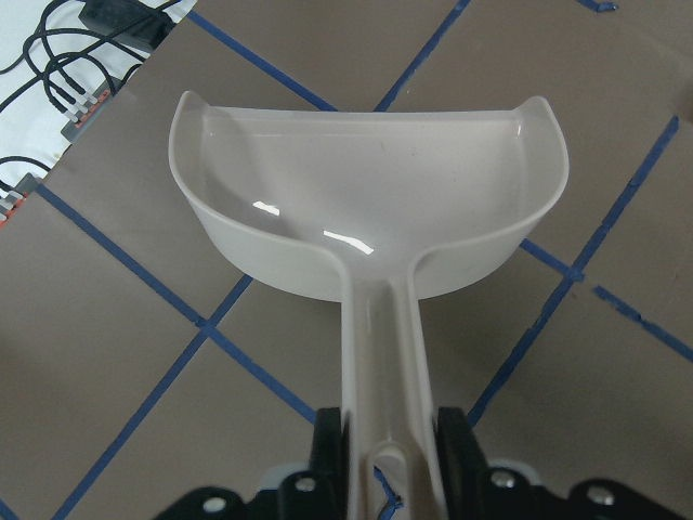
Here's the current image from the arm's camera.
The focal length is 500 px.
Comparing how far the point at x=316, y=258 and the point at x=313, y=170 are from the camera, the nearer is the point at x=316, y=258.
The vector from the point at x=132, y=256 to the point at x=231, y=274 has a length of 4.0 inches.
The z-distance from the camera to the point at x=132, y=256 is 19.4 inches.
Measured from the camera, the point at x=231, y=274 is 19.0 inches away.
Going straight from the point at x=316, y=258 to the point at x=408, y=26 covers 15.8 inches.
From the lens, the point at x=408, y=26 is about 20.5 inches away.
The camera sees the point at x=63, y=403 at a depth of 18.5 inches.
